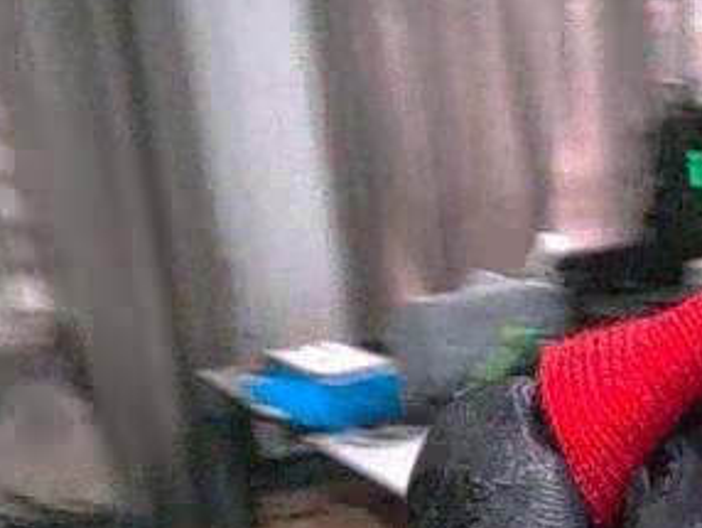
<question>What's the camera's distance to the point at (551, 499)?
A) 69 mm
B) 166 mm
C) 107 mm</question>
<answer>A)</answer>
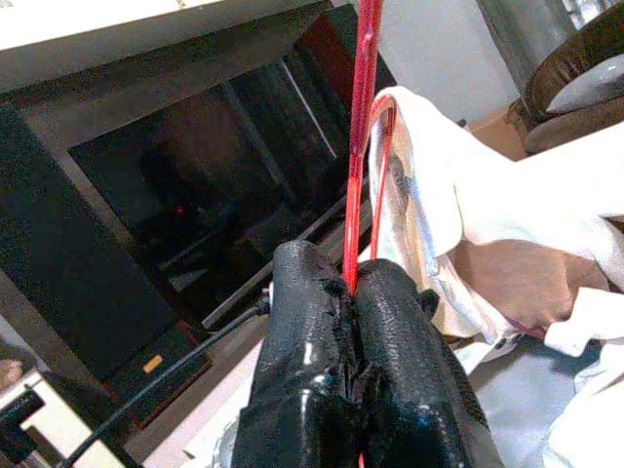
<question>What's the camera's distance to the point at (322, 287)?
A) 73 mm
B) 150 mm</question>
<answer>A)</answer>
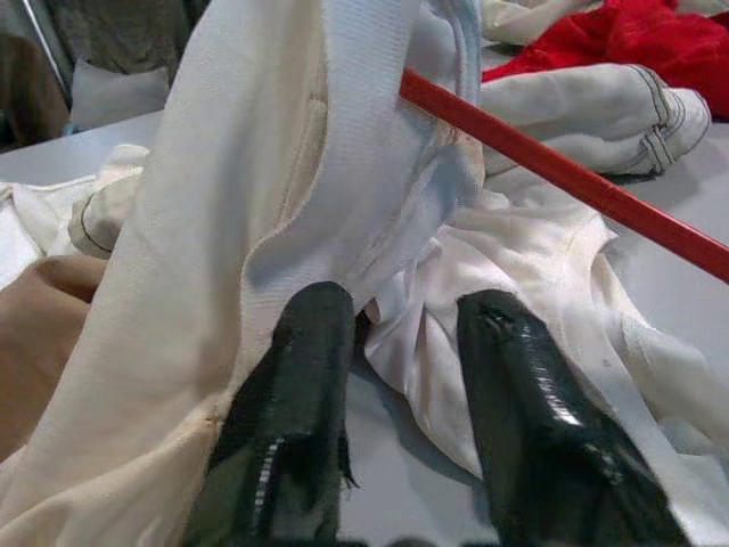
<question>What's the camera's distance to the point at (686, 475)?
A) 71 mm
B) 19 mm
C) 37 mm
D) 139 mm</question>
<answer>D)</answer>
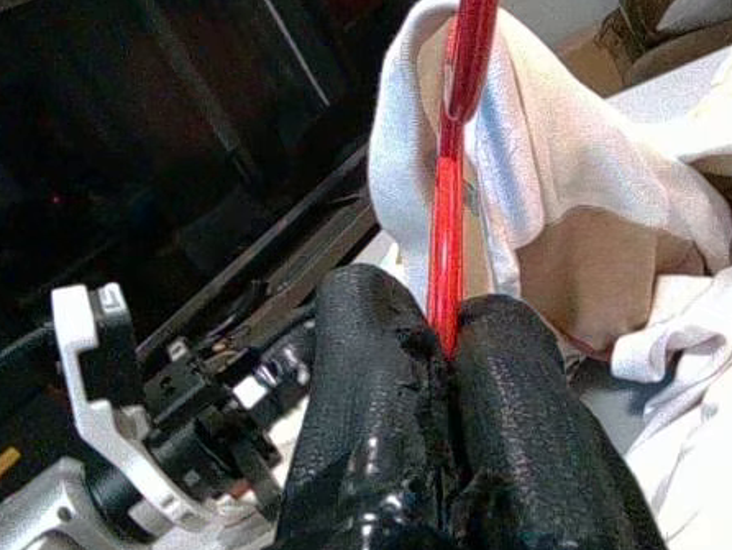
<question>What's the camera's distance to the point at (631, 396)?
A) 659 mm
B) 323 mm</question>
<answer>B)</answer>
